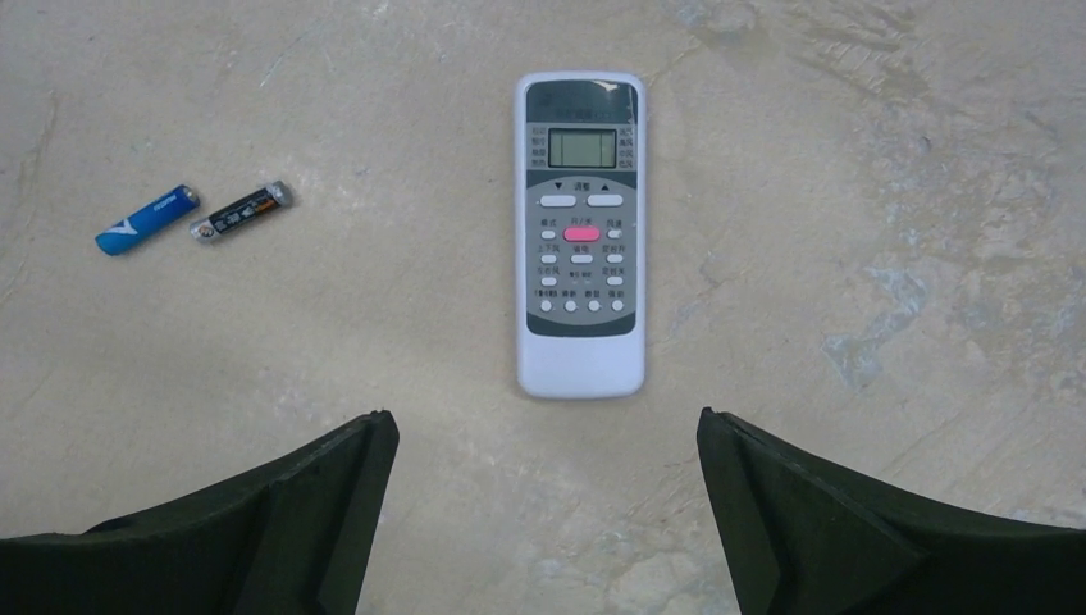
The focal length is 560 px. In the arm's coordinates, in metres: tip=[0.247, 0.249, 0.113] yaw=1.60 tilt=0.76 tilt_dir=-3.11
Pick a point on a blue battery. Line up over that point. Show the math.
Blue battery: at (147, 219)
Spot straight below the gripper: (547, 367)
Offset right in the image: about -0.165 m
Offset up in the image: about 0.060 m
Image right, in the arm's axes = (cos(yaw), sin(yaw)) = (cos(1.60), sin(1.60)) = (-0.029, 1.000)
Image up, in the arm's axes = (-sin(yaw), cos(yaw)) = (-1.000, -0.029)
Move = offset right * image right + offset up * image up = -0.165 * (-0.029, 1.000) + 0.060 * (-1.000, -0.029) = (-0.055, -0.167) m
Target = tip + move = (0.247, 0.249) + (-0.055, -0.167) = (0.192, 0.082) m
Distance to move = sqrt((-0.055)^2 + (-0.167)^2) = 0.176 m
Lined up before moving (within 0.02 m)? 0.176 >= 0.02, so no
